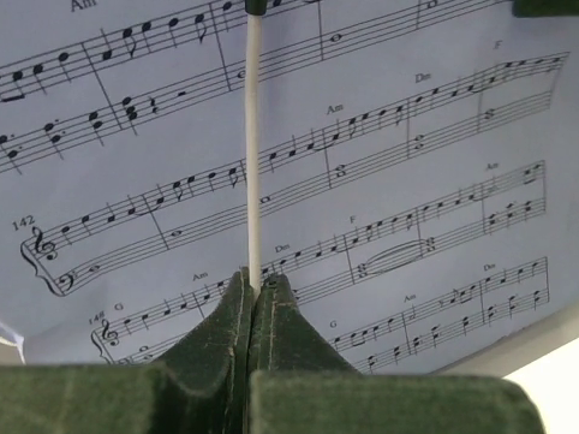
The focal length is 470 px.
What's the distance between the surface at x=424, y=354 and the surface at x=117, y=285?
around 124 mm
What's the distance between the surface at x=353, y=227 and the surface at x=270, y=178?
around 37 mm
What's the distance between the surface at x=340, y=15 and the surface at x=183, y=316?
around 106 mm
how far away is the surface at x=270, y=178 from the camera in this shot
around 144 mm
